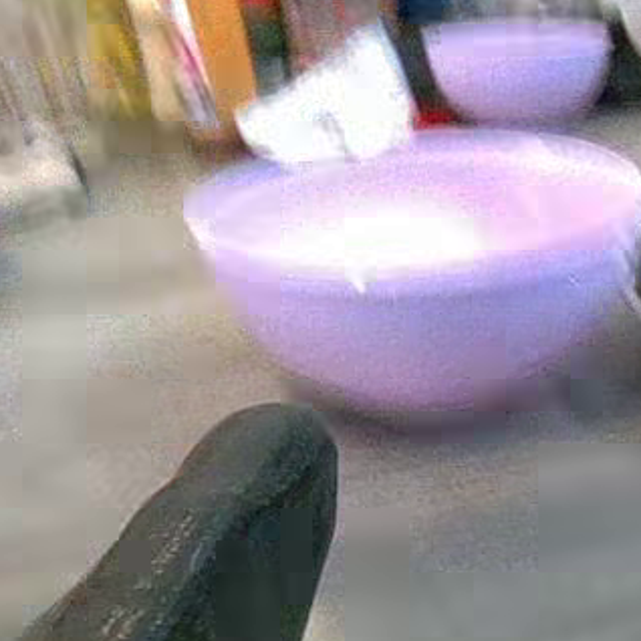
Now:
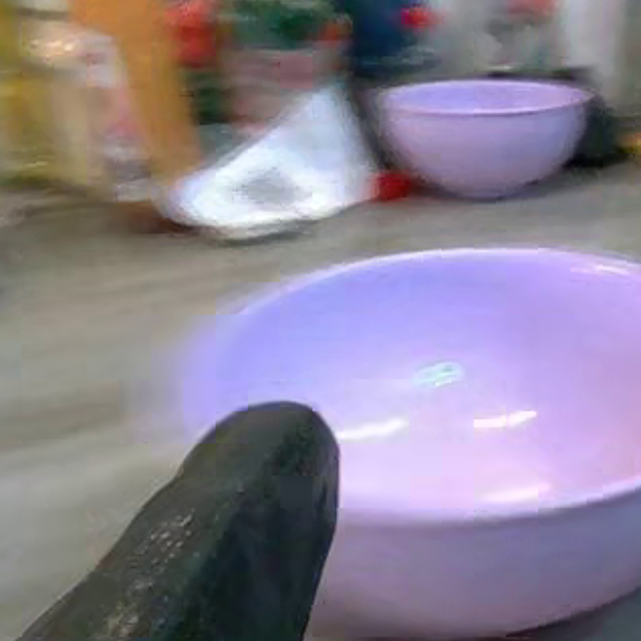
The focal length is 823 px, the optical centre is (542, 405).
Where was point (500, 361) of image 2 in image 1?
[463, 225]
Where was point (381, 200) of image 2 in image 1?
[421, 128]
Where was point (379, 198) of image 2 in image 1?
[419, 126]
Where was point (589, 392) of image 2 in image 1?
[531, 248]
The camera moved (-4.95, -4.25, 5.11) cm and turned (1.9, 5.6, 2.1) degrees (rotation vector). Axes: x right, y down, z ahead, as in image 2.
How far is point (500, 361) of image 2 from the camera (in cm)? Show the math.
In image 1: (463, 225)
Lens distortion: small
Corrected for the turn = (463, 225) rotated by (-1.9, -5.6, -2.1) degrees = (375, 256)
Disparity in x = 375 - 500 = -125 px
Pixels from centre = 375 - 542 = -167 px
Depth = (focal length * move right - pixels from centre * move ahead) / disparity = (823 * (-4.95) - (-167) * 5.11) / (-125) = (-4073.85 - (-853.37)) / (-125) = -3220.48 / (-125) = 25.8 cm
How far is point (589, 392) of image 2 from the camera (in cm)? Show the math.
In image 1: (531, 248)
Lens distortion: small
Corrected for the turn = (531, 248) rotated by (-1.9, -5.6, -2.1) degrees = (445, 277)
Disparity in x = 445 - 589 = -144 px
Pixels from centre = 445 - 542 = -97 px
Depth = (focal length * move right - pixels from centre * move ahead) / disparity = (823 * (-4.95) - (-97) * 5.11) / (-144) = (-4073.85 - (-495.67)) / (-144) = -3578.18 / (-144) = 24.8 cm
